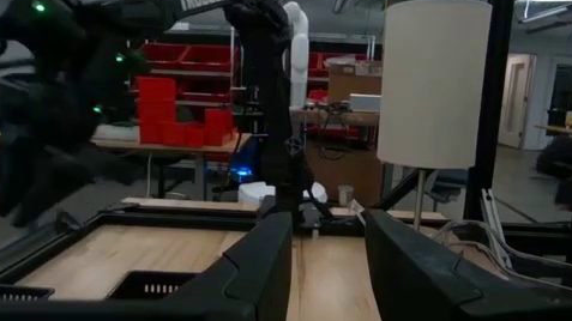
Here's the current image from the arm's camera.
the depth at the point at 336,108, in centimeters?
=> 214.7
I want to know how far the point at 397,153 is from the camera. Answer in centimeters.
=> 59.0
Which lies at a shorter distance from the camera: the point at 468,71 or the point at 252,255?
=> point at 252,255
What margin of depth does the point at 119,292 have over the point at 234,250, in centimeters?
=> 42.1
